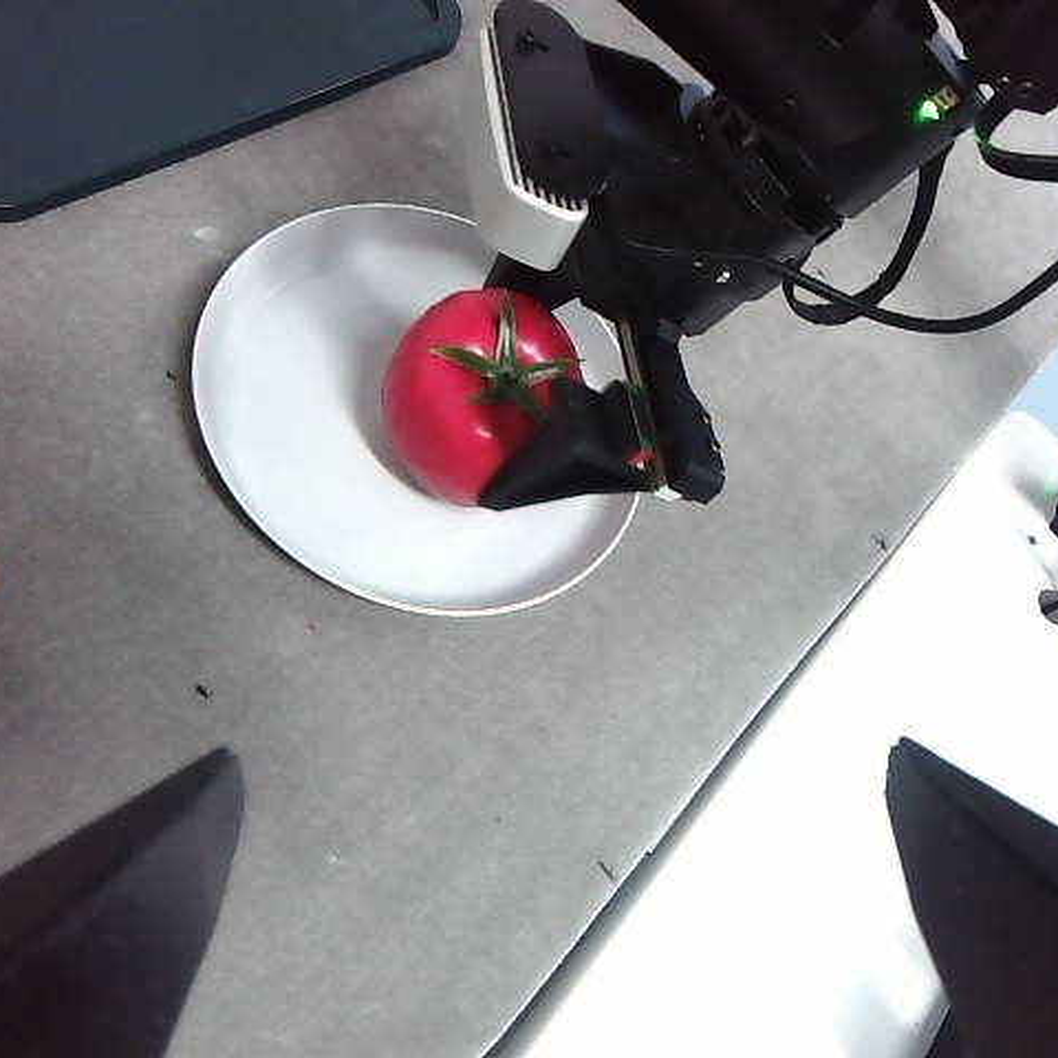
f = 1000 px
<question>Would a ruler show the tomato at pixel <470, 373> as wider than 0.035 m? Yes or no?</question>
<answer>yes</answer>
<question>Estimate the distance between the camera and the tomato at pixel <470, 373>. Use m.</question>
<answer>roughly 0.358 m</answer>
